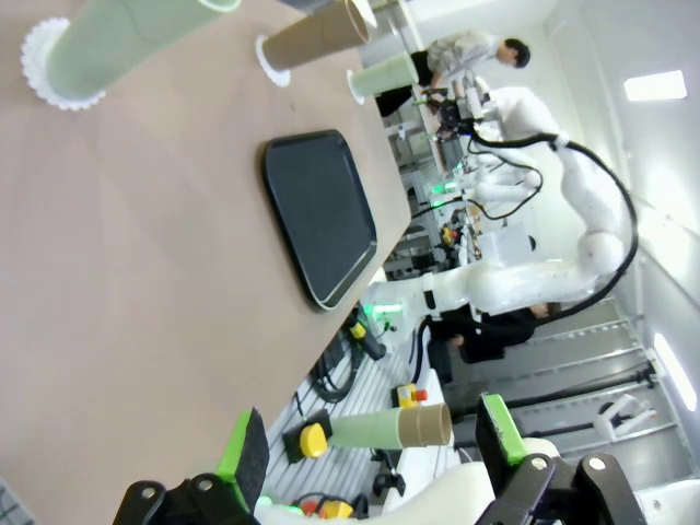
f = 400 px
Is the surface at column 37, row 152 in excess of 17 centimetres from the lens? yes
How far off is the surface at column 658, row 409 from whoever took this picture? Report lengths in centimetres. 247.8 centimetres
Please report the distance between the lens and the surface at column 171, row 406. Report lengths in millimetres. 310 millimetres
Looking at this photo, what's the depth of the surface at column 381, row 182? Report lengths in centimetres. 99.4 centimetres
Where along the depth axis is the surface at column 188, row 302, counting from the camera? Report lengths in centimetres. 35.7 centimetres
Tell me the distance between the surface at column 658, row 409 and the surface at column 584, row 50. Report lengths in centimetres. 360.1 centimetres
